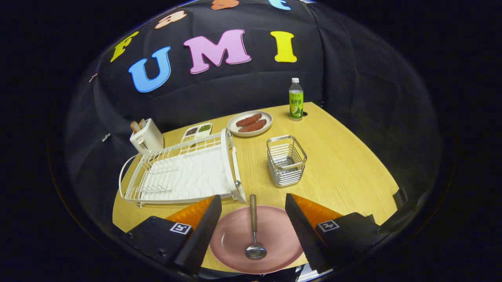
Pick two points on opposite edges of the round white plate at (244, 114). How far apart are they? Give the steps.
Real size ≈ 19.0 cm
Edge pixels: (228, 127), (272, 120)
Size in the image = √((272 - 228)² + (127 - 120)²) = 45 px
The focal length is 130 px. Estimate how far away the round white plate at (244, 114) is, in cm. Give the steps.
Depth = focal length · real size / size in the image = 130 · 19.0 / 45 = 54.9 cm
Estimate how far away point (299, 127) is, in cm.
48.3
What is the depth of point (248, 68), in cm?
57.5
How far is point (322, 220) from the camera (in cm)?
7.5
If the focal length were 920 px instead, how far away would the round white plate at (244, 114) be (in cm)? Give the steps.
Depth = focal length · real size / size in the image = 920 · 19.0 / 45 = 388.4 cm
